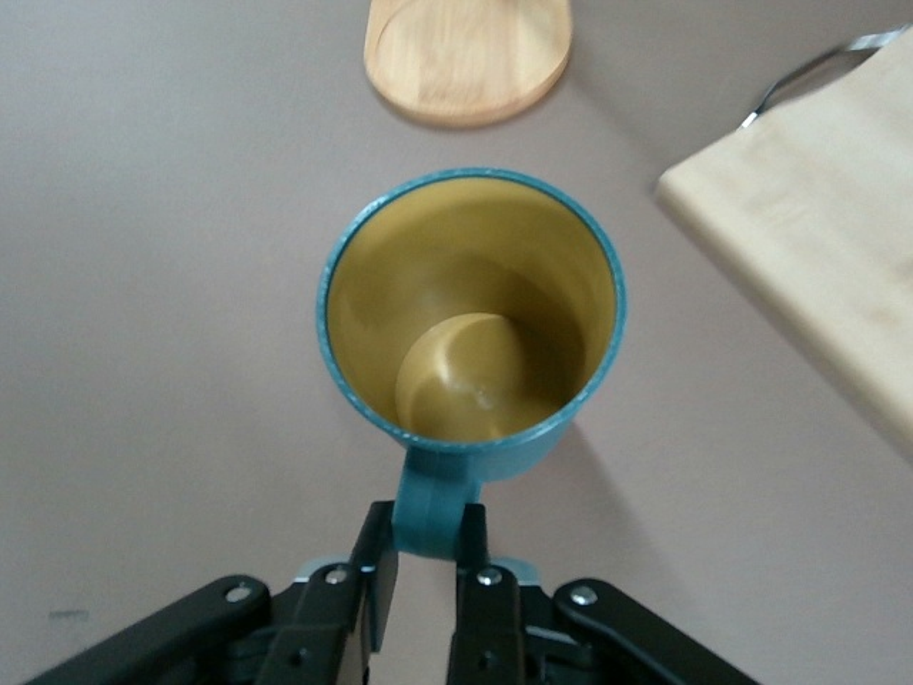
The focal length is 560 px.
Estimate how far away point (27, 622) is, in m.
0.256
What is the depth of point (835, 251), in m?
0.263
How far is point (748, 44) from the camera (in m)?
0.345
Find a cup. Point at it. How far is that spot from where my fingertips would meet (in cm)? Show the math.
Where the fingertips would meet: pixel (426, 557), depth ≈ 16.4 cm
Cup: pixel (471, 296), depth ≈ 22.2 cm
Forward = object depth - fingertip depth = 22.2 - 16.4 = 5.8 cm
Right of the fingertips ≈ 1.4 cm
Down from the fingertips ≈ -8.3 cm
Total distance = √(forward² + right² + down²) = √(5.8² + 1.4² + (-8.3)²) = 10.2 cm
